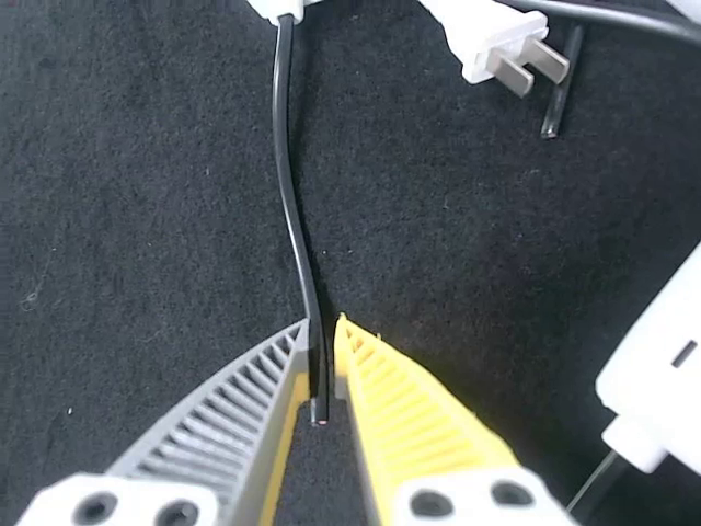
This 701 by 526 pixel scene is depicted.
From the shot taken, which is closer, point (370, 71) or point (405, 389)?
point (405, 389)

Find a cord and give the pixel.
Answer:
[290,219]

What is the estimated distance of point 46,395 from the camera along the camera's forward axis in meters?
0.153

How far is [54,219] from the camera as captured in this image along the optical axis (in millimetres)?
163

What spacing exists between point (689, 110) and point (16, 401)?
199 mm

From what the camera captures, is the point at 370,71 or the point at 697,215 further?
the point at 370,71

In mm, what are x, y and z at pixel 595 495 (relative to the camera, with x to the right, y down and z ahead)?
(48, 45, 96)

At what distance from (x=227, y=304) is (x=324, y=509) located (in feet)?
0.186

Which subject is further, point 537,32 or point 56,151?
point 56,151

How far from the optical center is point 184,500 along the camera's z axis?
70mm

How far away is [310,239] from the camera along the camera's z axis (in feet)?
0.417

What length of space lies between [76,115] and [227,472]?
140 mm

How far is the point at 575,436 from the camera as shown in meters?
0.099

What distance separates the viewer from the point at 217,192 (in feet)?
0.460

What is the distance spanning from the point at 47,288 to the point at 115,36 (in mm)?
86

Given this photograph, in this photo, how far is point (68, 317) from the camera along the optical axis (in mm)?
155

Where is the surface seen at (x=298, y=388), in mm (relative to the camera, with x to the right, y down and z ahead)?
(-11, 27, 105)

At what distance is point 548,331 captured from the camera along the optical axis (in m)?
0.104
